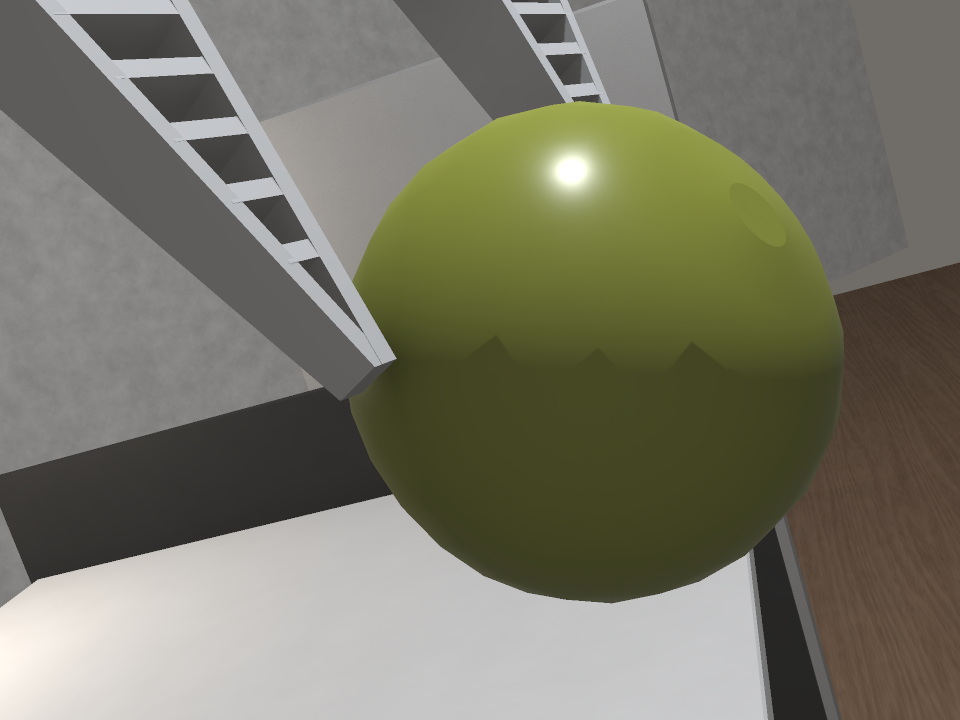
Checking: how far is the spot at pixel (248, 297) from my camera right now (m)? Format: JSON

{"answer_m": 0.15}

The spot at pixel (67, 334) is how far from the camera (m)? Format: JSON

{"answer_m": 3.21}

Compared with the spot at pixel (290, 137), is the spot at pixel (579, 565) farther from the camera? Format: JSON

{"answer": false}

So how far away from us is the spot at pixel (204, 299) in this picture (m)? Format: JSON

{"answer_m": 3.40}

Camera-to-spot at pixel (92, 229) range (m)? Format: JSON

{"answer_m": 3.24}

